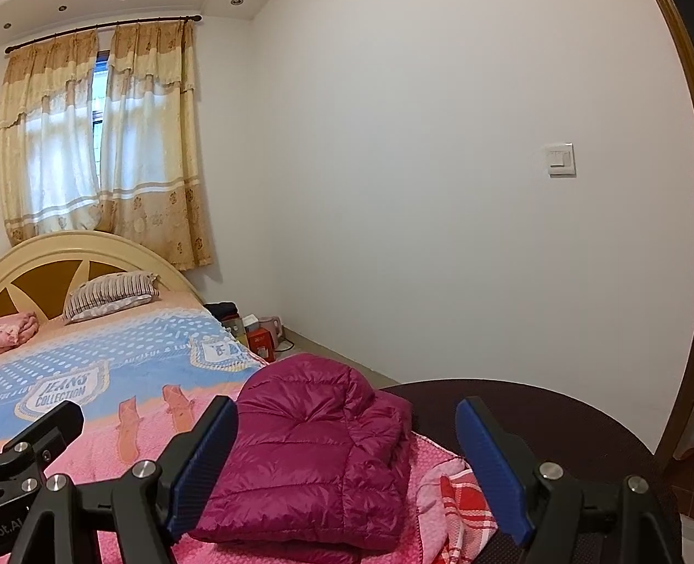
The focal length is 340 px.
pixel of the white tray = No white tray visible
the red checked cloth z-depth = 29.0 cm
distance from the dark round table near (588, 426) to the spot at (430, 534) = 31.8 cm
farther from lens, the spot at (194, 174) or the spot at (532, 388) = The spot at (194, 174)
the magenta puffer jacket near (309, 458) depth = 32.5 cm
